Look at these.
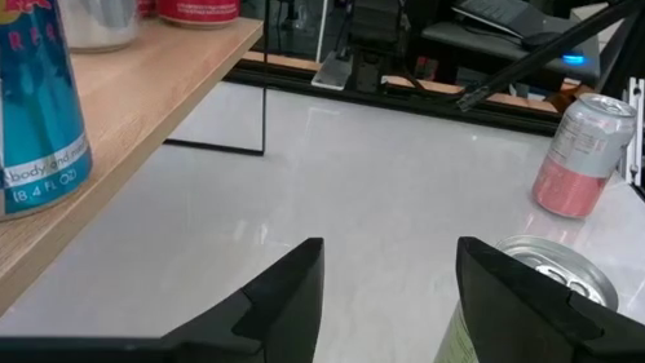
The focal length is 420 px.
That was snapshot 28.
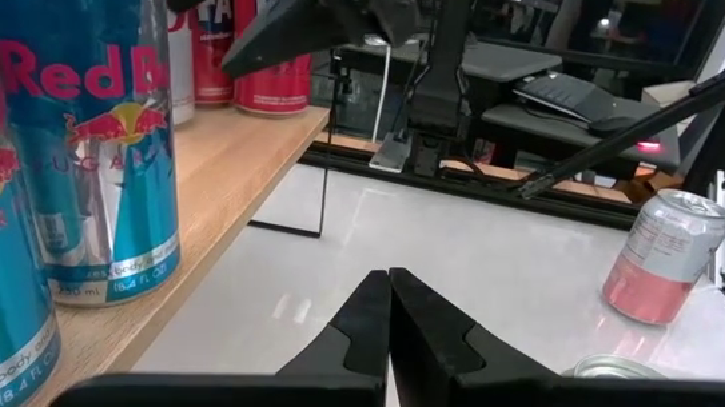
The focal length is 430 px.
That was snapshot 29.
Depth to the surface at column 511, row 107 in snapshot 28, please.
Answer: The depth of the surface at column 511, row 107 in snapshot 28 is 656 mm.
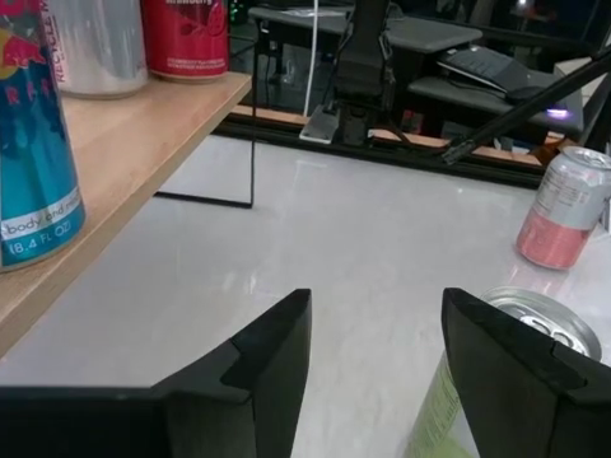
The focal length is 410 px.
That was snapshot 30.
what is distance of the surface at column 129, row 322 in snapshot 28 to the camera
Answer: The surface at column 129, row 322 in snapshot 28 is at a depth of 280 mm.
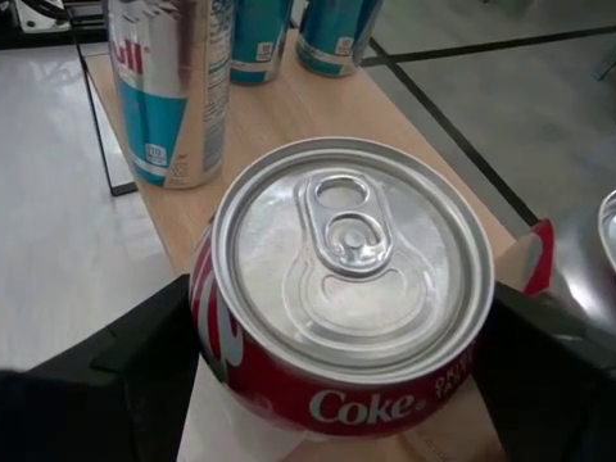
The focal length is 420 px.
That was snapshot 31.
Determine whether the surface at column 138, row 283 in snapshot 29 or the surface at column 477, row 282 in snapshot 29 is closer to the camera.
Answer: Measured from the camera, the closer of the surface at column 138, row 283 in snapshot 29 and the surface at column 477, row 282 in snapshot 29 is the surface at column 138, row 283 in snapshot 29.
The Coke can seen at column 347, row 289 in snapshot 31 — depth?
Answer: The camera sees the Coke can seen at column 347, row 289 in snapshot 31 at a depth of 80 mm.
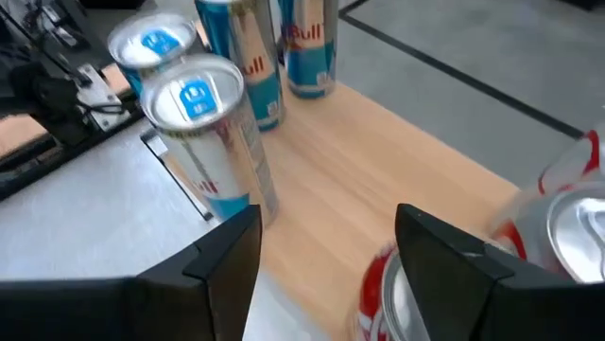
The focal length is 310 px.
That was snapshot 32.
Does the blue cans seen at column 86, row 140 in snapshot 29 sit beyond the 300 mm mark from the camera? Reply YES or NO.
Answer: NO
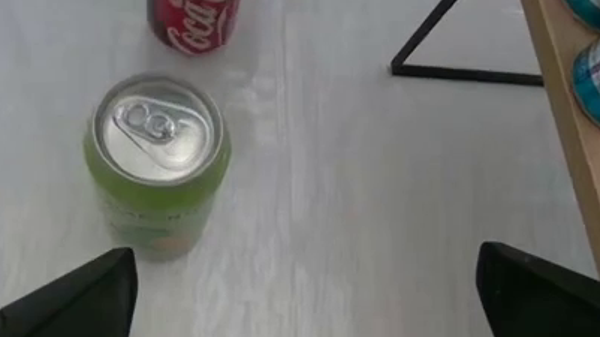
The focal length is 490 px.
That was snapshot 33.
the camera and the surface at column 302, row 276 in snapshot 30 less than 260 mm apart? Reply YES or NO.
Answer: NO
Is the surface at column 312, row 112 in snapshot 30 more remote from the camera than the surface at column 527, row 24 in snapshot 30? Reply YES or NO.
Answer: NO
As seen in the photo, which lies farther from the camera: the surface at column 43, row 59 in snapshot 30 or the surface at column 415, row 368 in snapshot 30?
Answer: Measured from the camera, the farther of the surface at column 43, row 59 in snapshot 30 and the surface at column 415, row 368 in snapshot 30 is the surface at column 415, row 368 in snapshot 30.
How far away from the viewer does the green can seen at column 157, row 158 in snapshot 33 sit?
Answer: The z-distance from the camera to the green can seen at column 157, row 158 in snapshot 33 is 206 mm.
